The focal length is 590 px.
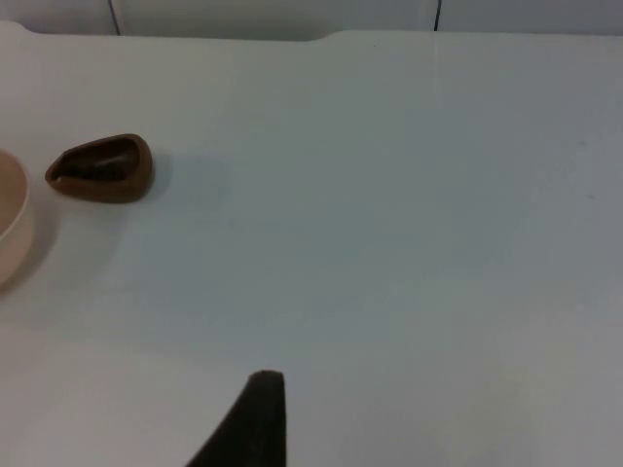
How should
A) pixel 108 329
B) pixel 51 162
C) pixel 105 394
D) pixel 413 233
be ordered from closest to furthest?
1. pixel 105 394
2. pixel 108 329
3. pixel 413 233
4. pixel 51 162

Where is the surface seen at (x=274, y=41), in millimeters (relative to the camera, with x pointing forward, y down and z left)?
(722, -254, 43)

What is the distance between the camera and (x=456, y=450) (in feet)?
1.284

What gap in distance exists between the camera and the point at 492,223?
52.2 centimetres

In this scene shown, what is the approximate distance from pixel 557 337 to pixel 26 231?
414 millimetres

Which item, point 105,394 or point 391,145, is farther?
point 391,145

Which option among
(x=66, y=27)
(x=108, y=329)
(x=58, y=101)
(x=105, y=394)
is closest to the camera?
(x=105, y=394)

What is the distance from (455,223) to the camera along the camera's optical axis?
523 millimetres

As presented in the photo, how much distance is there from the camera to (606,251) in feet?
1.636

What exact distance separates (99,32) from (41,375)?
0.495m

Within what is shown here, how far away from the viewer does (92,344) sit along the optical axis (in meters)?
0.450

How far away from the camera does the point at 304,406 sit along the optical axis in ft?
1.356

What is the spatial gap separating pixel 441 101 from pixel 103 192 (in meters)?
0.358

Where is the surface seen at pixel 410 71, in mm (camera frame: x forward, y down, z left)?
(676, -203, -113)

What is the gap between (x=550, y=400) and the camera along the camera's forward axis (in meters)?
0.413

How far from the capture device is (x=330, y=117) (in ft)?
2.050

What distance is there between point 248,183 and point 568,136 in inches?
12.65

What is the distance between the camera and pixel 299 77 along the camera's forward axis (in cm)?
67.4

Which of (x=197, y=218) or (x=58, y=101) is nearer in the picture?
(x=197, y=218)

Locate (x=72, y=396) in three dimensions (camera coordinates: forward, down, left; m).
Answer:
(0.423, 0.103, 0.168)

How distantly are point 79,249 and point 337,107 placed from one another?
300mm

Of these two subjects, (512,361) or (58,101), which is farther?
(58,101)

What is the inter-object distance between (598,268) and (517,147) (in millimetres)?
156
